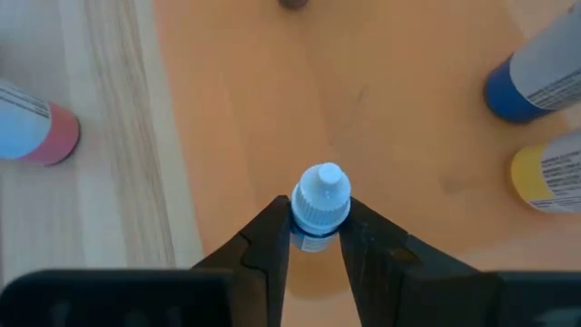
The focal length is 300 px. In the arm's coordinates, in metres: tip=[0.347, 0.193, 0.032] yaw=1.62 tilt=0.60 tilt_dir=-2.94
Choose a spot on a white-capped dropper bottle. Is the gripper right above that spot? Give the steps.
White-capped dropper bottle: at (321, 193)
Going straight down, the gripper lands at: (319, 213)
Gap right in the picture ~ 0.001 m
Gap up in the picture ~ 0.003 m
Picture right, in the arm's axes = (cos(yaw), sin(yaw)) = (cos(1.62), sin(1.62)) = (-0.049, 0.999)
Picture up, in the arm's axes = (-sin(yaw), cos(yaw)) = (-0.999, -0.049)
Move = gap right * picture right + gap up * picture up = 0.001 * (-0.049, 0.999) + 0.003 * (-0.999, -0.049) = (-0.003, 0.001) m
Goal = tip + move = (0.347, 0.193) + (-0.003, 0.001) = (0.344, 0.194) m
Length of the move = sqrt((-0.003)**2 + 0.001**2) = 0.003 m
Lined up (within 0.02 m)? 0.003 < 0.02, so yes
